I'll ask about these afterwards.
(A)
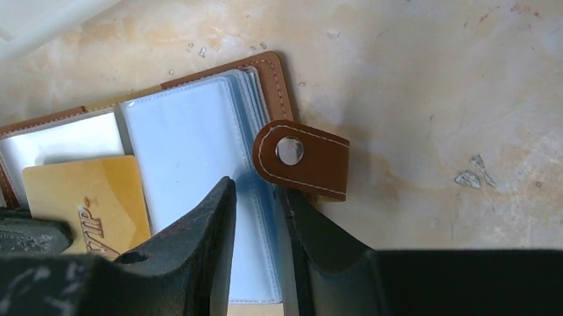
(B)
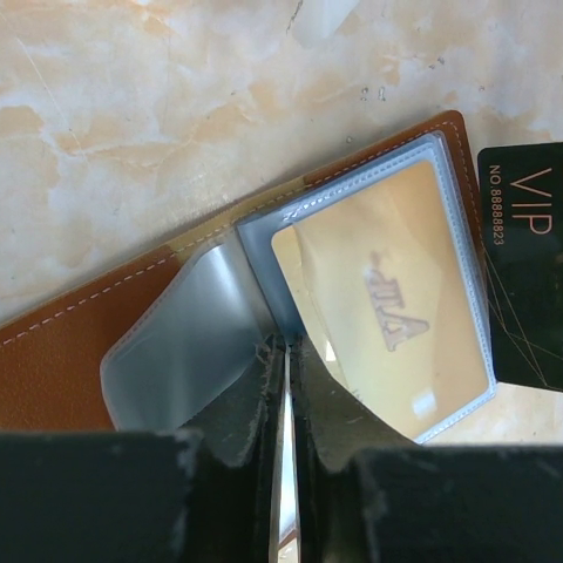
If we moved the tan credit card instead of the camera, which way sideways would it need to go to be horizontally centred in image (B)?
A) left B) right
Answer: A
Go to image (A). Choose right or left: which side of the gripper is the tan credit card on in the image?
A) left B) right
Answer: A
